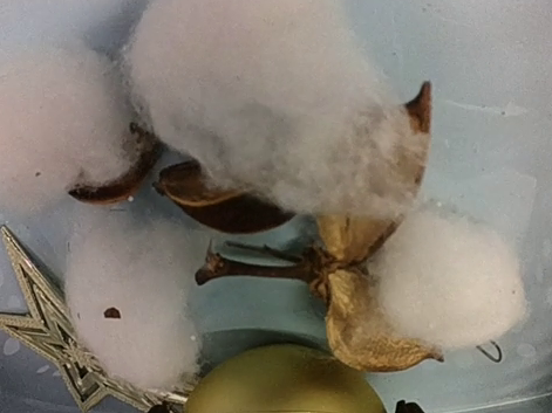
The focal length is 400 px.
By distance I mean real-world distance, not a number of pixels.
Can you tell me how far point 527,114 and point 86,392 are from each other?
16.4 cm

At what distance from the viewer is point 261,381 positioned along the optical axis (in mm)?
78

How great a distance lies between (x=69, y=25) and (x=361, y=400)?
0.318 feet

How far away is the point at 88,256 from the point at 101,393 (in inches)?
3.38

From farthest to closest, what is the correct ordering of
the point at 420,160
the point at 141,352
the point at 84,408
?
the point at 84,408 > the point at 141,352 > the point at 420,160

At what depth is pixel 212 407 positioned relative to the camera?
0.252ft

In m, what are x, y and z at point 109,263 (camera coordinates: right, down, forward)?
(-0.033, 0.011, 0.074)

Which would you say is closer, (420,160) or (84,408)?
(420,160)

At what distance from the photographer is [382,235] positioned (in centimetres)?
6.3

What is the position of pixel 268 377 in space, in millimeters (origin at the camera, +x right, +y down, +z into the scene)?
(-2, 36, 79)

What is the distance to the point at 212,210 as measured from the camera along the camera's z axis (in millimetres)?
64

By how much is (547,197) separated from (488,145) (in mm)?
21

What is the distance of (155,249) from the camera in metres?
0.076

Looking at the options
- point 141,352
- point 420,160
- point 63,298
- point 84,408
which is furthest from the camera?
point 84,408

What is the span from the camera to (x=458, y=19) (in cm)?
5.6

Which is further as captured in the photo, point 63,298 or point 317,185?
point 63,298

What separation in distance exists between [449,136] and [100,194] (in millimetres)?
64

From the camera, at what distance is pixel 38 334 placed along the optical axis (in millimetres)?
116

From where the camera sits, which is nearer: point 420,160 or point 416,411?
point 420,160

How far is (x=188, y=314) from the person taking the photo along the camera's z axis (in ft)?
0.263

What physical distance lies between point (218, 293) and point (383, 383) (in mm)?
58

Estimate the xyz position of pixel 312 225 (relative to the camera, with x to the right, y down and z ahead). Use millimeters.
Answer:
(7, 3, 74)

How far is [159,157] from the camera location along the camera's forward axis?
2.68 inches
